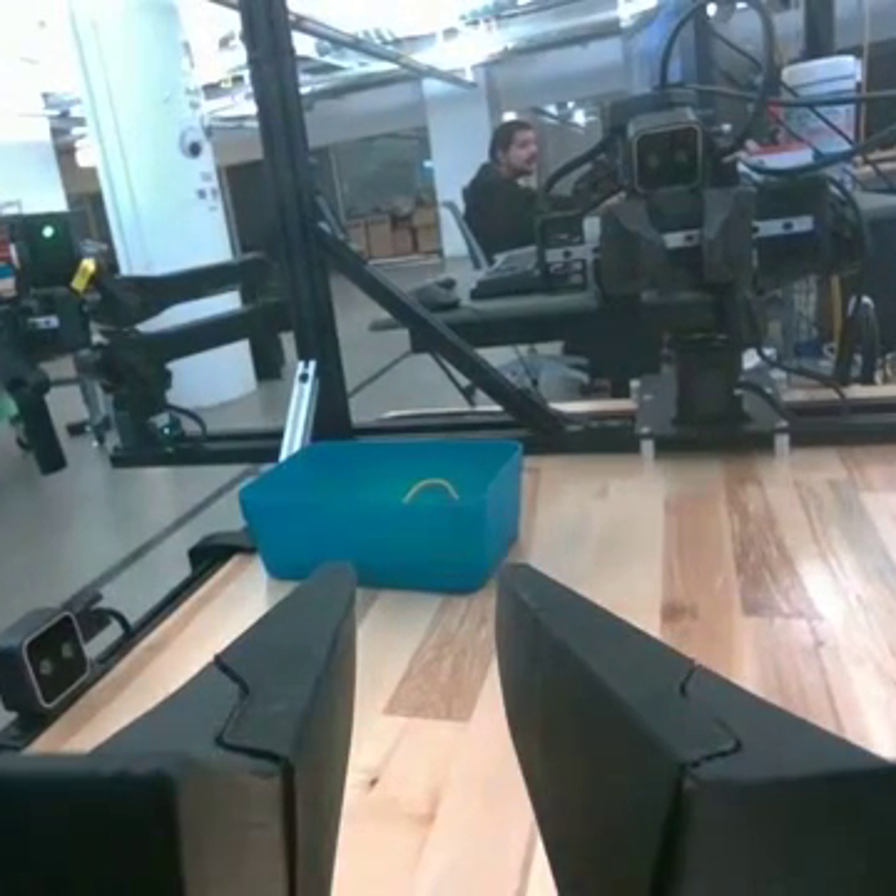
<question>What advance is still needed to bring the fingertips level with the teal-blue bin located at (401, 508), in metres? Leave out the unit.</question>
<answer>0.377</answer>
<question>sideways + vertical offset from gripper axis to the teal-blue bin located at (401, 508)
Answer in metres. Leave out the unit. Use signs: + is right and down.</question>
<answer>[0.019, 0.160]</answer>
